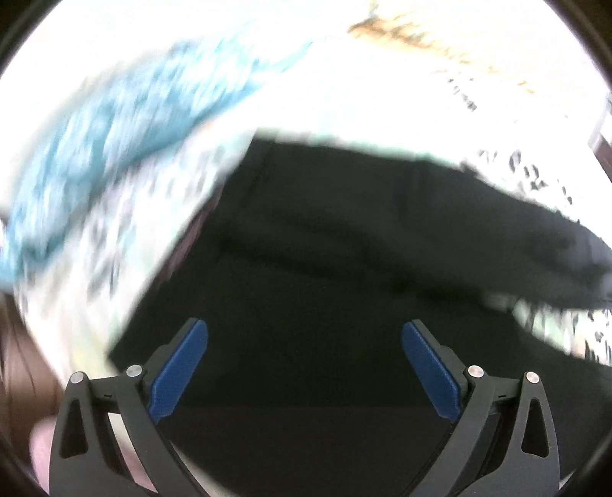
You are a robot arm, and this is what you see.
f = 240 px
Check which of the surface at (150,349) and the surface at (261,145) is farther from the camera.
Answer: the surface at (261,145)
How far back from the lens is the surface at (423,190)?
Answer: 10.1 inches
Estimate the camera's range to the surface at (173,350).
Answer: 3.2 inches
Of the two, the surface at (467,295) and the surface at (183,100), which one is farther back?
Answer: the surface at (183,100)
How far away does the surface at (111,256) sit from the point where this was shot?
Answer: 9.3 inches
How far is it from the surface at (467,295) over to the surface at (423,190)?
Answer: 5.5 inches
